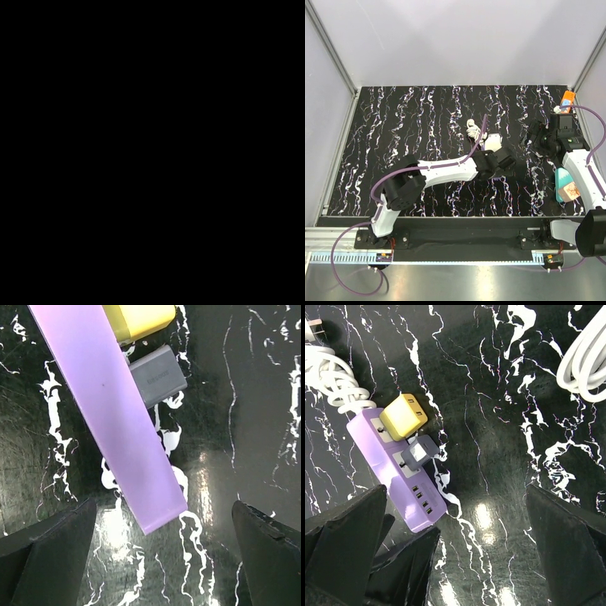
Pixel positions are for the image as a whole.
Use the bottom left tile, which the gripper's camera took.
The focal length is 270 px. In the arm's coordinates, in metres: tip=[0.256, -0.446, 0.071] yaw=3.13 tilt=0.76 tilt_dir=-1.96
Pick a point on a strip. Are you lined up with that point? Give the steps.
Strip: pixel (111, 409)
Going straight down, the gripper lands at: (161, 506)
Error right in the image ~ -0.028 m
Error up in the image ~ 0.053 m
Image right, in the arm's axes = (cos(yaw), sin(yaw)) = (cos(3.13), sin(3.13)) = (-1.000, 0.012)
Image up, in the arm's axes = (-sin(yaw), cos(yaw)) = (-0.012, -1.000)
Move = error right * image right + error up * image up = -0.028 * (-1.000, 0.012) + 0.053 * (-0.012, -1.000) = (0.027, -0.053) m
New position = tip + move = (0.256, -0.446) + (0.027, -0.053) = (0.283, -0.499) m
Length of the move = sqrt(0.027**2 + (-0.053)**2) = 0.059 m
Lined up (within 0.02 m)? 0.059 >= 0.02, so no
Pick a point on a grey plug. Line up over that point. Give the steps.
Grey plug: pixel (158, 373)
Going straight down, the gripper lands at: (161, 506)
Error right in the image ~ 0.004 m
Error up in the image ~ 0.077 m
Image right, in the arm's axes = (cos(yaw), sin(yaw)) = (cos(3.13), sin(3.13)) = (-1.000, 0.012)
Image up, in the arm's axes = (-sin(yaw), cos(yaw)) = (-0.012, -1.000)
Move = error right * image right + error up * image up = 0.004 * (-1.000, 0.012) + 0.077 * (-0.012, -1.000) = (-0.005, -0.077) m
New position = tip + move = (0.256, -0.446) + (-0.005, -0.077) = (0.251, -0.523) m
Length of the move = sqrt((-0.005)**2 + (-0.077)**2) = 0.077 m
Lined up before the move (within 0.02 m)? 0.077 >= 0.02, so no
